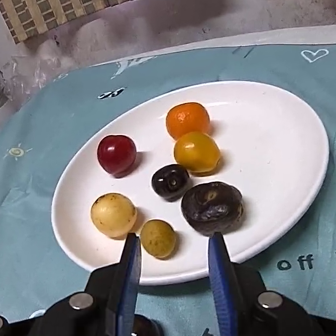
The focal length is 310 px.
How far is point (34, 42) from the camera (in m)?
1.25
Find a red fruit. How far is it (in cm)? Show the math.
Position in the image: (117, 154)
Edge pixels: (116, 135), (116, 177)
Span in the image = 177 - 135 = 42 px
True span ≈ 4.4 cm
Distance = focal length · true span / span in the image = 310 · 4.4 / 42 = 32.5 cm
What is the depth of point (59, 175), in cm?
37.5
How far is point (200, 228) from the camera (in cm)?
22.3
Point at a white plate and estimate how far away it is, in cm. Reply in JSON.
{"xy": [281, 138], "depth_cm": 27.8}
